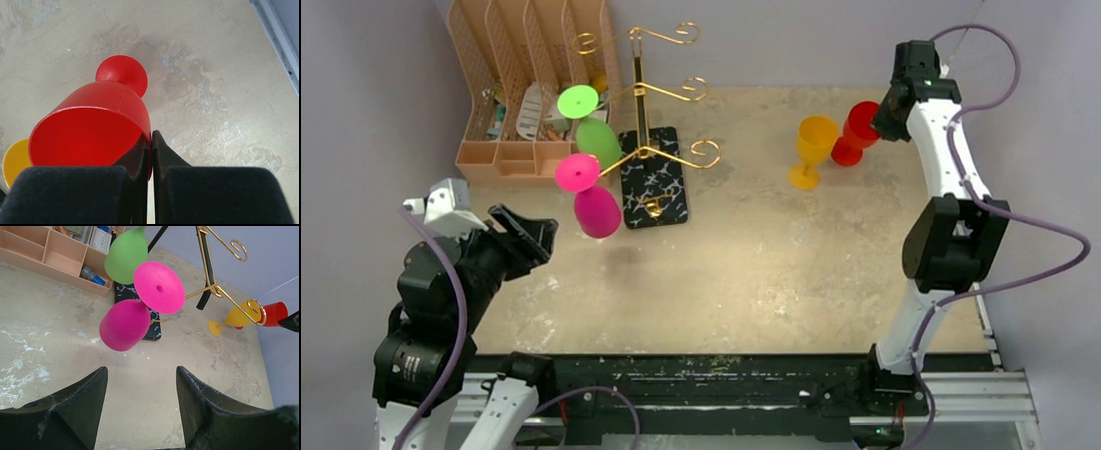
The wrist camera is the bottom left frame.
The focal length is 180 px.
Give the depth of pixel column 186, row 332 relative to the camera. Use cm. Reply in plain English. From the viewpoint of this photo, pixel column 186, row 332 is 63.7 centimetres away.
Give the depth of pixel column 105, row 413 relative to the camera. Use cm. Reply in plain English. From the viewpoint of this photo, pixel column 105, row 413 is 41.3 centimetres away.
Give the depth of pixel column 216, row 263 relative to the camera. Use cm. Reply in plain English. From the viewpoint of this photo, pixel column 216, row 263 is 80.2 centimetres away.
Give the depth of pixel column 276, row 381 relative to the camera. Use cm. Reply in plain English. From the viewpoint of this photo, pixel column 276, row 381 is 81.1 centimetres away.
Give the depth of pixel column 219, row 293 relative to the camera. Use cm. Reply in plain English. From the viewpoint of this photo, pixel column 219, row 293 is 29.7 centimetres away.
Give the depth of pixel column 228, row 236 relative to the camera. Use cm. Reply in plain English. From the viewpoint of this photo, pixel column 228, row 236 is 68.3 centimetres away.
